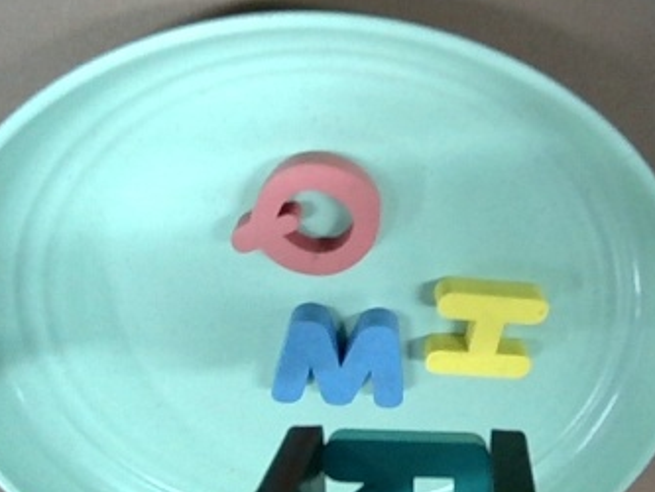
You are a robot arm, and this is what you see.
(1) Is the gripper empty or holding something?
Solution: It appears to be holding a teal piece between its dark fingers.
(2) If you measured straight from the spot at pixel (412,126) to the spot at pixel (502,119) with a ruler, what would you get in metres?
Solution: about 0.023 metres
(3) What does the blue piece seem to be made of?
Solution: It looks like it is made of foam.
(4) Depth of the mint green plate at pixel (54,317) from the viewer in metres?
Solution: about 0.226 metres
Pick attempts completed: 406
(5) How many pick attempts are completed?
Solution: 406 pick attempts have been completed.
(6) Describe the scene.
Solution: A mint green oval plate sits on a brownish surface with a pink, a blue and a yellow letter-shaped piece on it. At the bottom edge, the dark gripper is around a teal piece.
